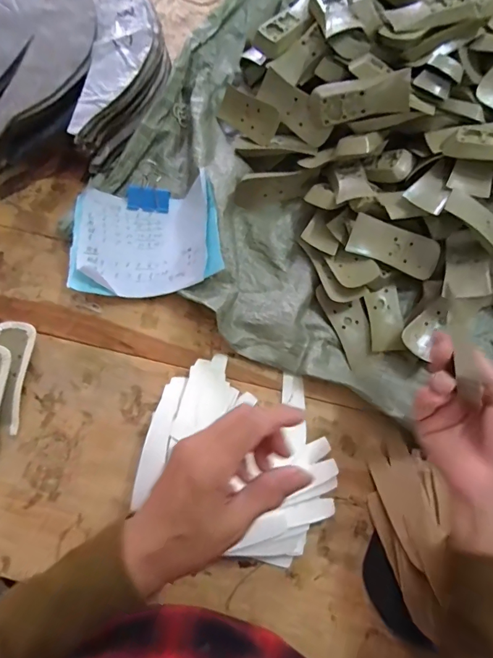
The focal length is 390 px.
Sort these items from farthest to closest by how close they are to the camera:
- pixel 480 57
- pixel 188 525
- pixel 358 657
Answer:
pixel 480 57 → pixel 358 657 → pixel 188 525

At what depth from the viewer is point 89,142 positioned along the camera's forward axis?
0.450m

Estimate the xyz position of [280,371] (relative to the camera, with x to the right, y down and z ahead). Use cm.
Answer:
(3.8, 4.8, 44.1)

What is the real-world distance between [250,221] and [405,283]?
204 millimetres

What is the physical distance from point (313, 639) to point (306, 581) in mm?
46

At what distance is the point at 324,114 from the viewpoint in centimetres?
45.4

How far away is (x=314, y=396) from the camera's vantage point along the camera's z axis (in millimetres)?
436

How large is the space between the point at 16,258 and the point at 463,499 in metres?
0.524

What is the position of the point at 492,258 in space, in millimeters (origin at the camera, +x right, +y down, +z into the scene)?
(265, -76, 421)

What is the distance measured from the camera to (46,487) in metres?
0.394

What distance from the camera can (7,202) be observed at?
503 millimetres

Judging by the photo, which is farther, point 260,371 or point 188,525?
point 260,371

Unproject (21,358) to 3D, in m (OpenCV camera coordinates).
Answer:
(-0.244, 0.032, 0.425)

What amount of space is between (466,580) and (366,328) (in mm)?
250

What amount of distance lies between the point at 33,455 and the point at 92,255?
0.226 metres

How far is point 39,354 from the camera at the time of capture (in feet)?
1.428

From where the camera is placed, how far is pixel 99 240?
46.6cm

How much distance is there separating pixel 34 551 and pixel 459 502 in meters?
0.383

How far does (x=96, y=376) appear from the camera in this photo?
0.435m

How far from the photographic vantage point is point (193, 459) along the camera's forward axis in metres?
0.244

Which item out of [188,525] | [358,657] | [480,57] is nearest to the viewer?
[188,525]

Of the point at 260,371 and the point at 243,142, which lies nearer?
the point at 260,371

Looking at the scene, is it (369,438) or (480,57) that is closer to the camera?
(369,438)
